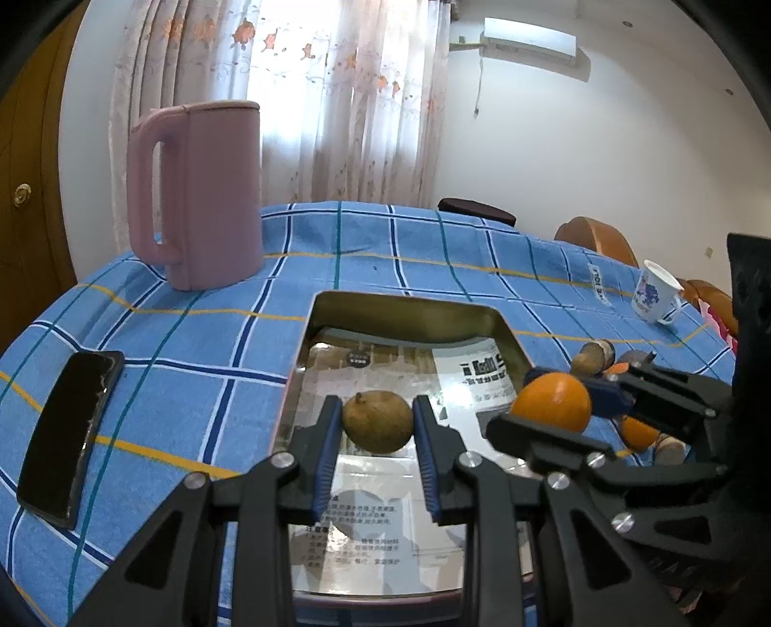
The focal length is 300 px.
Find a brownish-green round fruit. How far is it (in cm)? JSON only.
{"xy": [376, 416], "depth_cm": 10.5}
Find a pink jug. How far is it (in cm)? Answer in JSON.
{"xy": [210, 244], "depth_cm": 27.4}
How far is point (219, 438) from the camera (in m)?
0.150
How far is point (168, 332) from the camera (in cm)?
22.0
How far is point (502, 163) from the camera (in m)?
2.063
